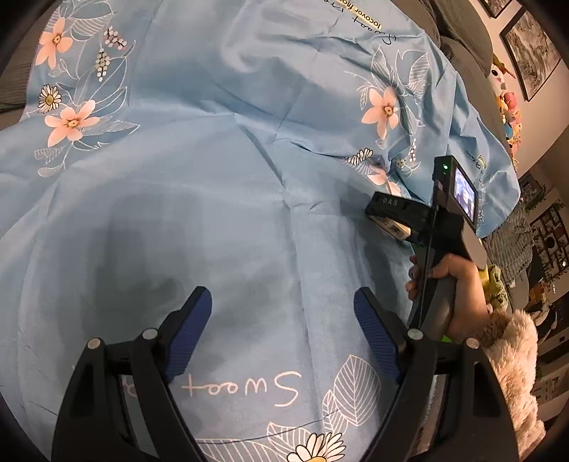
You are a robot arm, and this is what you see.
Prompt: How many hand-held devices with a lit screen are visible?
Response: There is one hand-held device with a lit screen.

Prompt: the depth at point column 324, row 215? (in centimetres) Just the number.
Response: 26.4

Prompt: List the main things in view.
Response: Floral fabric, black gripper jaws, a hand, a hand-held device with a screen, colourful toys, framed pictures

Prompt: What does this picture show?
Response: A blue floral cloth is spread out in front of black gripper jaws, while a person in a fuzzy sleeve holds a dark device with a screen at the right.

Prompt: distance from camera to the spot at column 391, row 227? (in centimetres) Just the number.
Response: 30.0

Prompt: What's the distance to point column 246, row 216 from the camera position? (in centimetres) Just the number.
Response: 21.5

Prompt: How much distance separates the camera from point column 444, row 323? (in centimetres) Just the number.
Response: 14.1

